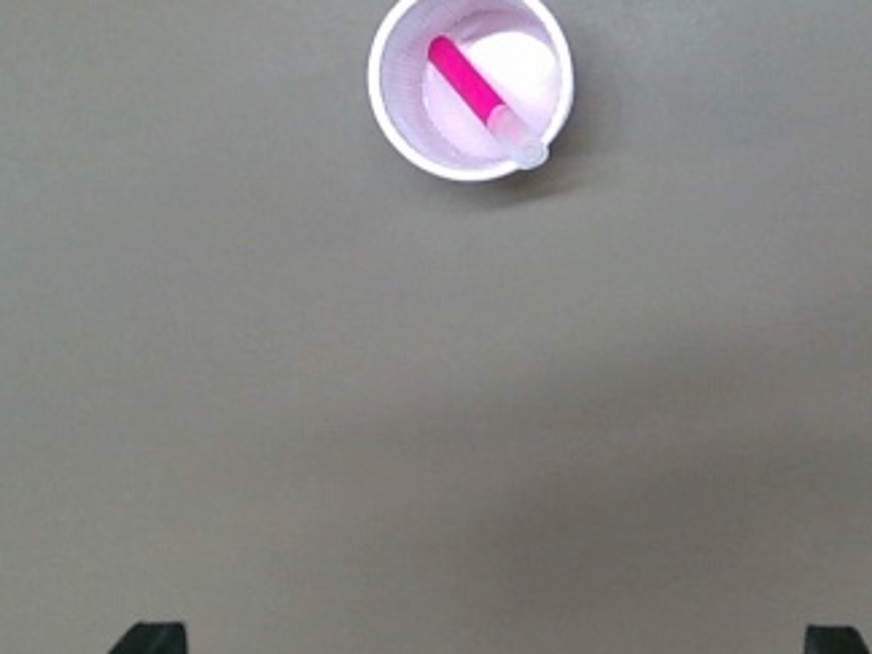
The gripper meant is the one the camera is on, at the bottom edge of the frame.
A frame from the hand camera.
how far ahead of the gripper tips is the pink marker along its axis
roughly 0.307 m
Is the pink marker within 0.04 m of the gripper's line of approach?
no
